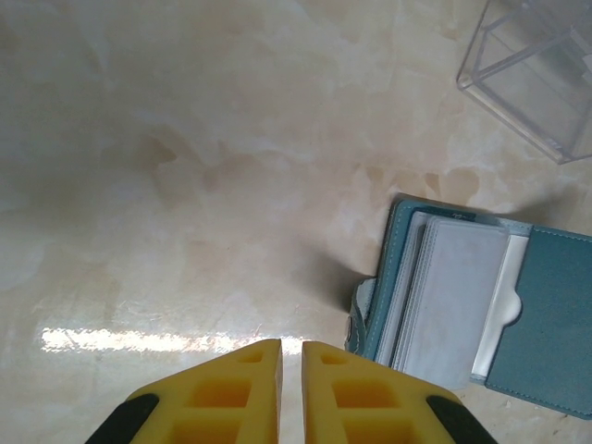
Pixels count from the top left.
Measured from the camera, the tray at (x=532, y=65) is 19.8cm away.
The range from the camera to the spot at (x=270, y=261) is 15.9cm.
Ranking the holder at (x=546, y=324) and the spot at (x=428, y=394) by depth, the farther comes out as the holder at (x=546, y=324).
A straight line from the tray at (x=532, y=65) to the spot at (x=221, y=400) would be 22.9cm long.
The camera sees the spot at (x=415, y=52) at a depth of 16.6cm.
